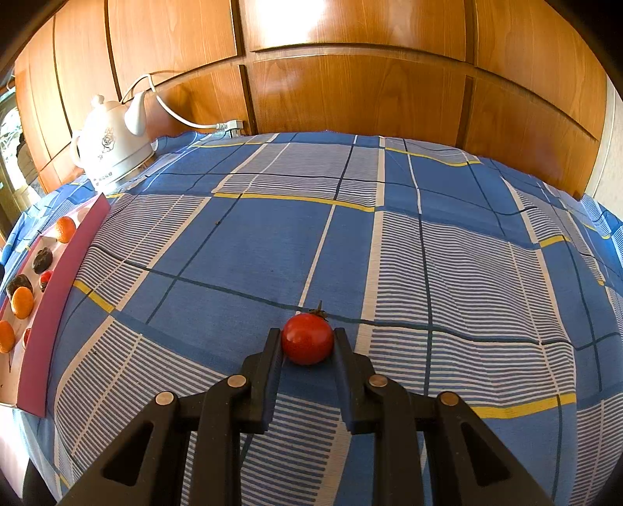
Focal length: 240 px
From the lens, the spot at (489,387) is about 8.9 centimeters away.
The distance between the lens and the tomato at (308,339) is 10.7 centimeters.
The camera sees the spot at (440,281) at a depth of 14.2 centimeters.
